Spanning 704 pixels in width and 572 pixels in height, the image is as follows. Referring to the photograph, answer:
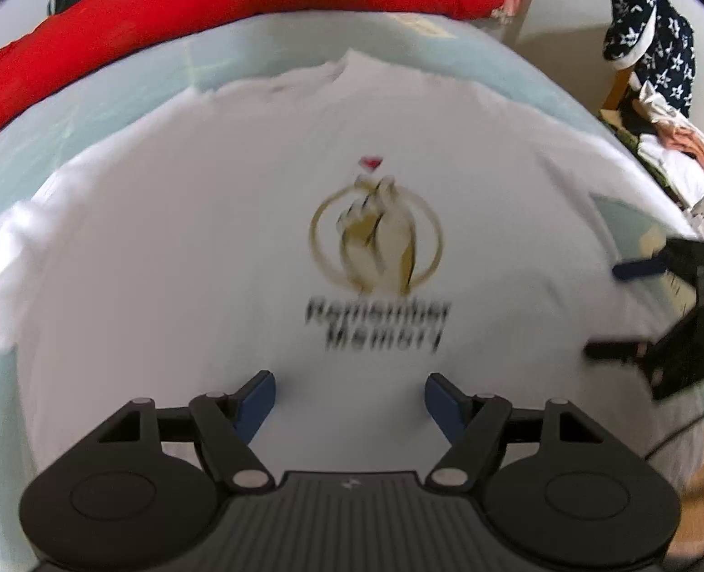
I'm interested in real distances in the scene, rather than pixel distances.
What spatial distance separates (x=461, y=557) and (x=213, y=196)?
221 mm

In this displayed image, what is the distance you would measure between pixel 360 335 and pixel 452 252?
0.080 metres

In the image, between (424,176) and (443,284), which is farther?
(424,176)

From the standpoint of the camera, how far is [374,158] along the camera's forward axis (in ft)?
0.772

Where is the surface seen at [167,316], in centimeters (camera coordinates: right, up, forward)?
(-9.8, -1.5, 16.2)

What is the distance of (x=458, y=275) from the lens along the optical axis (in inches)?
7.71

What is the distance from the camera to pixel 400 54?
371mm

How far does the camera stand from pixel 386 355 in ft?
0.549

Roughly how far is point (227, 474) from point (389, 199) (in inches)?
7.49

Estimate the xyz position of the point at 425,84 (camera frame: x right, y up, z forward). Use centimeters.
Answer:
(7.9, 21.7, 31.4)

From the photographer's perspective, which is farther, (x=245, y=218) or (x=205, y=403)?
(x=245, y=218)

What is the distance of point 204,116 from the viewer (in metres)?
0.247

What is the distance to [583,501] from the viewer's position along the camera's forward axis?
0.145ft

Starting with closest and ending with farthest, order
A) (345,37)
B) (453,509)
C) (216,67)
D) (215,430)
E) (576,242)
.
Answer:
(453,509) → (215,430) → (576,242) → (216,67) → (345,37)

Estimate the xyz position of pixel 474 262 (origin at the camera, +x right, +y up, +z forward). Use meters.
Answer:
(0.076, 0.015, 0.202)

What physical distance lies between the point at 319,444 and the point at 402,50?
46.8 cm

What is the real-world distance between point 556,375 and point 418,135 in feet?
0.685

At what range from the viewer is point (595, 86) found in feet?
3.295

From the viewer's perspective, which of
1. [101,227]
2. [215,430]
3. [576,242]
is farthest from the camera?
[576,242]

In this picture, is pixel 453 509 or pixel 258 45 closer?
pixel 453 509

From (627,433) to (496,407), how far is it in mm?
179

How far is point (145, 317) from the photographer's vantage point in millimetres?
159

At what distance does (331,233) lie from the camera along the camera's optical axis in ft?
0.649
